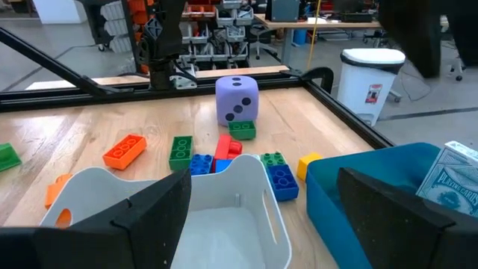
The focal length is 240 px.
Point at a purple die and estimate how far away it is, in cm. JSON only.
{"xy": [236, 87], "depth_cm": 44.1}
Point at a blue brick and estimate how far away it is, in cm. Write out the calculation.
Location: (202, 161)
Edges: (190, 164), (211, 164)
Apparent span = 211 − 190 = 21 px
True span ≈ 3.1 cm
Distance = focal length × true span / apparent span = 240 × 3.1 / 21 = 35.4 cm
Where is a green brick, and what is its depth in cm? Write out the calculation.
Location: (241, 129)
Edges: (228, 130), (255, 130)
Apparent span = 255 − 228 = 27 px
True span ≈ 5.1 cm
Distance = focal length × true span / apparent span = 240 × 5.1 / 27 = 45.3 cm
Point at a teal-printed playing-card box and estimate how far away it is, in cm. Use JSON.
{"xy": [449, 187], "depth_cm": 26.8}
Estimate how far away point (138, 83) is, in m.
0.61
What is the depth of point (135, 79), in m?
0.65
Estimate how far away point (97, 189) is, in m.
0.26
